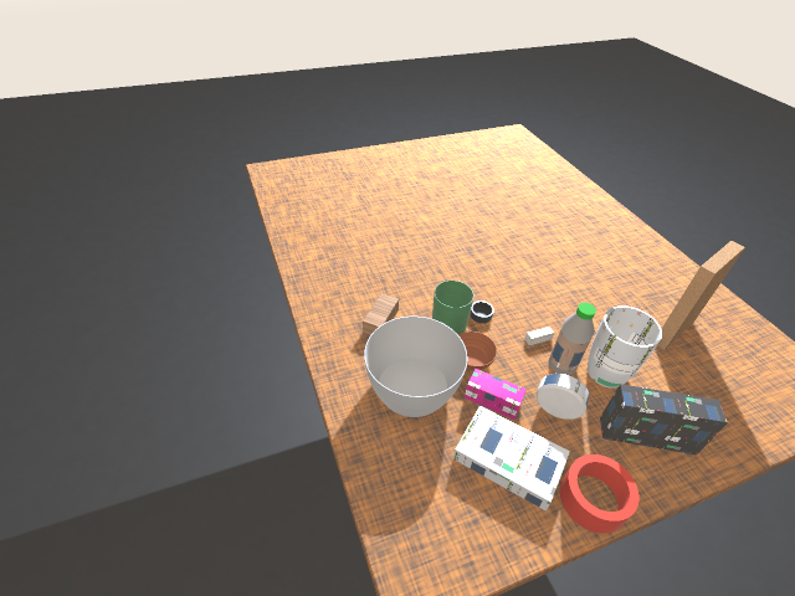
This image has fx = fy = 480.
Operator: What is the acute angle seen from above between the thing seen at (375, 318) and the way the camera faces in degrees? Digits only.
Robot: 22
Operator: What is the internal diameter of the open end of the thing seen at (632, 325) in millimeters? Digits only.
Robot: 90
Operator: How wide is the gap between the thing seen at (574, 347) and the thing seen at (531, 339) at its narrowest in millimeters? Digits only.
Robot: 34
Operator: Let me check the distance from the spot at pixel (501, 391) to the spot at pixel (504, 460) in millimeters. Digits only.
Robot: 122
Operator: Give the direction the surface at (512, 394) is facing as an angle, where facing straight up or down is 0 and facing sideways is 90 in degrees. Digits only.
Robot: 1
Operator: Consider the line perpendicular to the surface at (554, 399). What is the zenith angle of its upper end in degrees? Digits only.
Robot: 90
